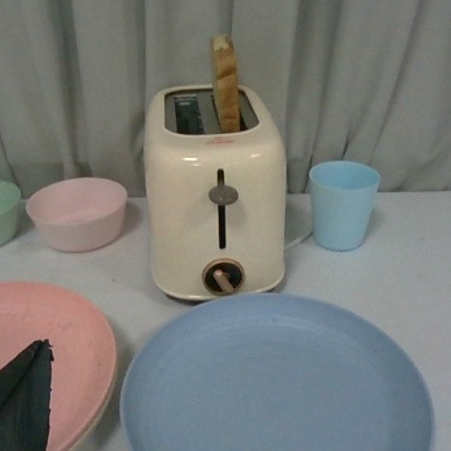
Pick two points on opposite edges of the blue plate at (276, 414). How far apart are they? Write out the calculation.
True size ≈ 22.0 cm
Edge pixels: (121, 415), (431, 415)
Size in pixels = 431 - 121 = 310 px
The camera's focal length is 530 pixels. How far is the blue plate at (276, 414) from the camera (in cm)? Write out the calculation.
Distance = focal length × true size / size in pixels = 530 × 22.0 / 310 = 37.6 cm
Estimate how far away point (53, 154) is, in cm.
68.7
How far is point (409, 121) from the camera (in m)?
0.66
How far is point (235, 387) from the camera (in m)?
0.42
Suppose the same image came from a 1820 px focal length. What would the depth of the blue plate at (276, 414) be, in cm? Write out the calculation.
Distance = focal length × true size / size in pixels = 1820 × 22.0 / 310 = 129.2 cm
